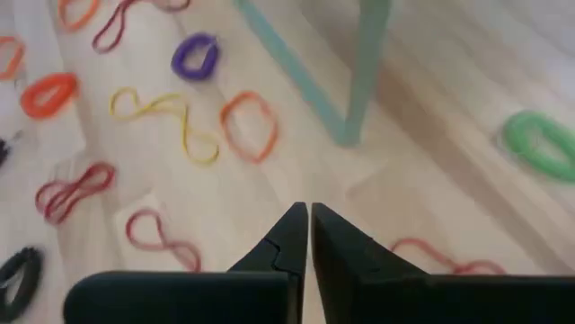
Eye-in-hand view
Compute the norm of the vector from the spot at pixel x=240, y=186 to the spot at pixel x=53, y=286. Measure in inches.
approx 6.8 inches
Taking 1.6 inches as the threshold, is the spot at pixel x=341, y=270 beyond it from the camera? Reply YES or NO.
YES
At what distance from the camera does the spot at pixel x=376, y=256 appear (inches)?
It's 2.6 inches away.
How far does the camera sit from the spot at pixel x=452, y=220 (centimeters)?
It's about 20.2 centimeters away.
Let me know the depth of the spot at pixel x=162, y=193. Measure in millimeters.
Looks like 248 millimeters.
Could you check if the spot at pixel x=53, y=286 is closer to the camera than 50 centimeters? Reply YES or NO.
YES
